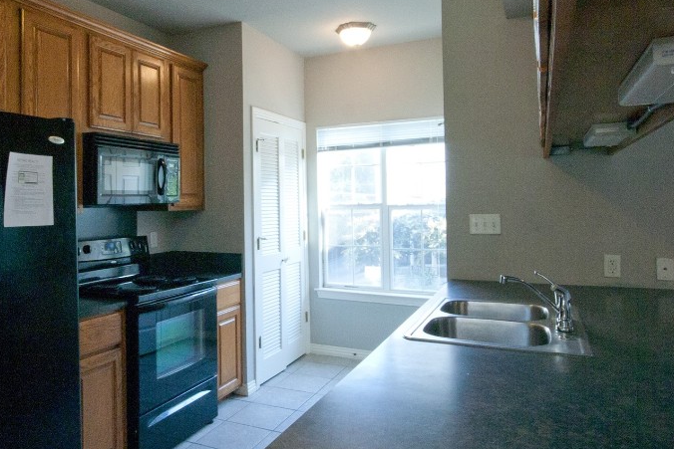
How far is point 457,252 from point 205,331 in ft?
4.89

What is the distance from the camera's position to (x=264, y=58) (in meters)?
3.93

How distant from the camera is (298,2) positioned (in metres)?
3.27

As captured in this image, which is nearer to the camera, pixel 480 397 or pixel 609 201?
pixel 480 397

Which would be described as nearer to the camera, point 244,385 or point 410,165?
point 244,385

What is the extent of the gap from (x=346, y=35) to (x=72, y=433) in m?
2.92

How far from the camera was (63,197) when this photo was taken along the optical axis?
2.04m

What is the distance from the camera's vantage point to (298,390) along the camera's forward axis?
152 inches

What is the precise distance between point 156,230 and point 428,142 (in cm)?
223

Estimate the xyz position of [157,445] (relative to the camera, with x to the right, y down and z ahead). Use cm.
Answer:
(-94, 114, 275)

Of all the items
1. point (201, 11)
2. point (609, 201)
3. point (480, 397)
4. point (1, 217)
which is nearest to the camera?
point (480, 397)

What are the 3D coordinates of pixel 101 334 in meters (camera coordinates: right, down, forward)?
(-1.11, 0.51, 2.41)

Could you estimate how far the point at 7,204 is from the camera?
1.79 m

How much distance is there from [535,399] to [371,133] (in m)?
3.44

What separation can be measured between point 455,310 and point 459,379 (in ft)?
3.02

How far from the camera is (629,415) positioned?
1211mm

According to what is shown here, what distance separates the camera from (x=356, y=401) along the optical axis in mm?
1223

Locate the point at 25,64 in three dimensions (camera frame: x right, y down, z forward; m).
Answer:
(-1.44, -0.74, 2.24)

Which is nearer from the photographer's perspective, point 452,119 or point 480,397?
point 480,397

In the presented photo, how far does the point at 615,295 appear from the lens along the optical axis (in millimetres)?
2564

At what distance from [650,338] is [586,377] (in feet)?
1.68

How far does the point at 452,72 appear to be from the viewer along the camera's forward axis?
296 centimetres

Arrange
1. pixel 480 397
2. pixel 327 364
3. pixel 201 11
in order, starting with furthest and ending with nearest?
pixel 327 364
pixel 201 11
pixel 480 397
